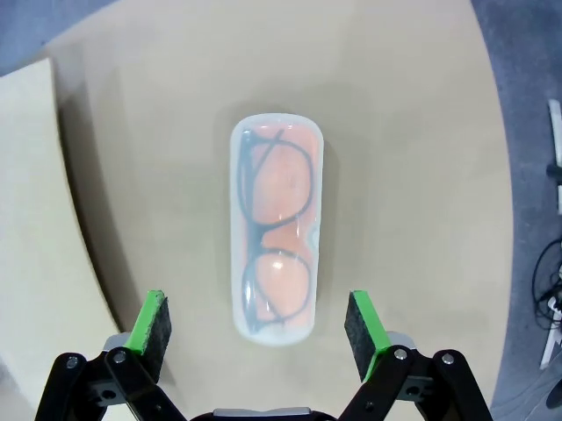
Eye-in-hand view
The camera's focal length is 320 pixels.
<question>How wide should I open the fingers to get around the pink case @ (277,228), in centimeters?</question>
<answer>The pink case @ (277,228): about 6.7 cm.</answer>
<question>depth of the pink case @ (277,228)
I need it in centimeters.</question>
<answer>The pink case @ (277,228) sits about 23.5 cm away.</answer>
